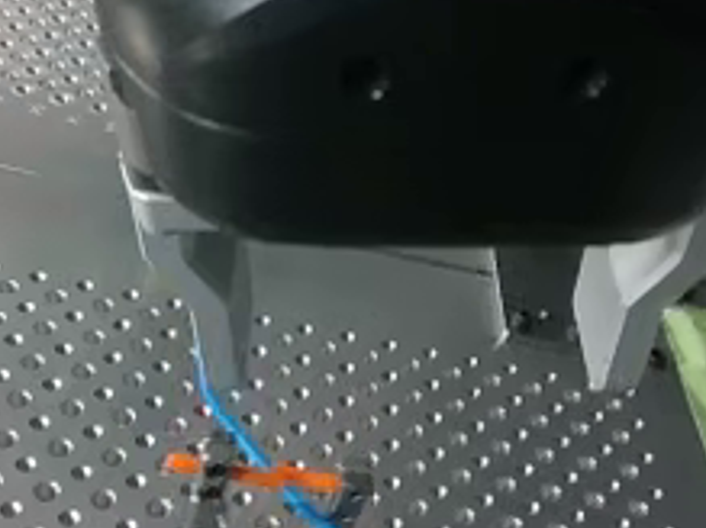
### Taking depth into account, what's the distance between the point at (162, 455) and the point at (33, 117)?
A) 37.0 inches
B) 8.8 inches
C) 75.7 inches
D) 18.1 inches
B) 8.8 inches

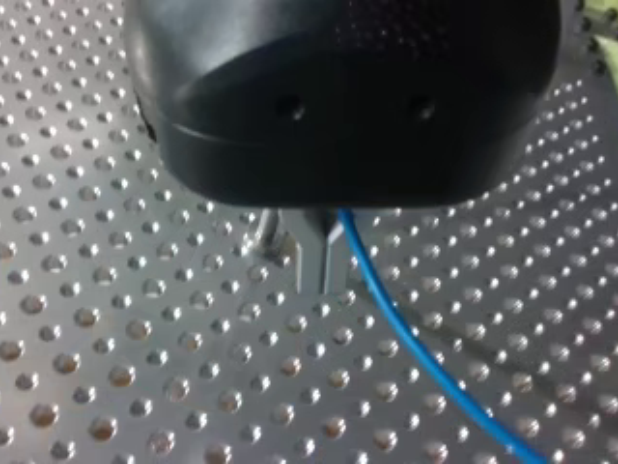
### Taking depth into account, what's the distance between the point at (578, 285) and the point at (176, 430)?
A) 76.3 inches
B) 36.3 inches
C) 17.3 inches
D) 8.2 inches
D) 8.2 inches

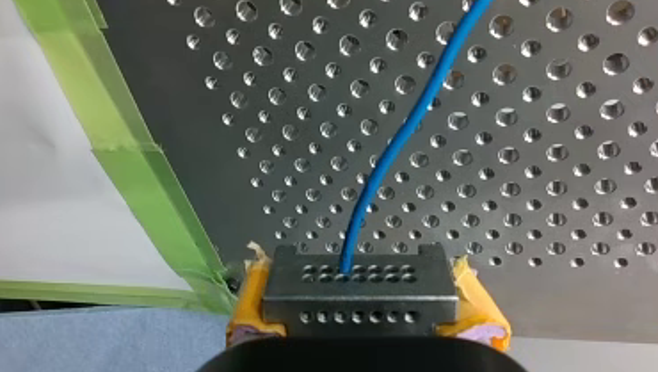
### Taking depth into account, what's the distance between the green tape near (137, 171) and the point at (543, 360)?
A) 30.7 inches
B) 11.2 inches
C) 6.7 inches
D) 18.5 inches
B) 11.2 inches

